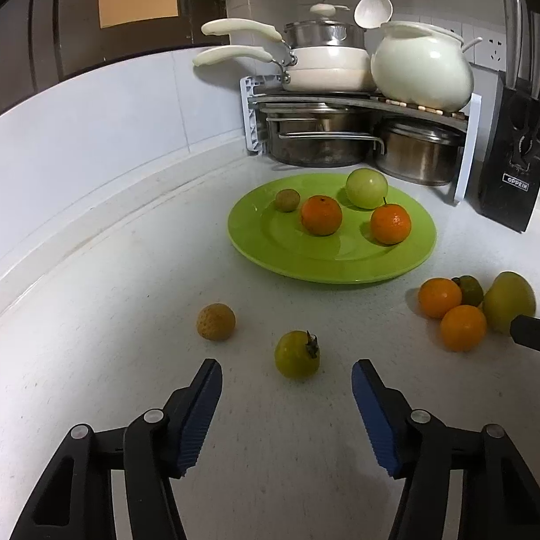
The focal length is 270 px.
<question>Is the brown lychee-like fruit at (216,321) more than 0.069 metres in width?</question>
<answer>no</answer>
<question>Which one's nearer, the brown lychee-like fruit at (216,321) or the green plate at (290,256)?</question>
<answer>Should be the brown lychee-like fruit.</answer>
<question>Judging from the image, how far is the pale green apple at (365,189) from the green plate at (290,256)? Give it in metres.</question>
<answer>About 0.129 metres.</answer>
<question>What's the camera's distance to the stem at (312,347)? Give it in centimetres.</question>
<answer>About 15.5 centimetres.</answer>
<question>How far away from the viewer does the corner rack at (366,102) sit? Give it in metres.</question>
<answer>Its depth is about 0.297 metres.</answer>
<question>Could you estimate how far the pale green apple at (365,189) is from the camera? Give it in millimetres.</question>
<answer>277 millimetres or so.</answer>
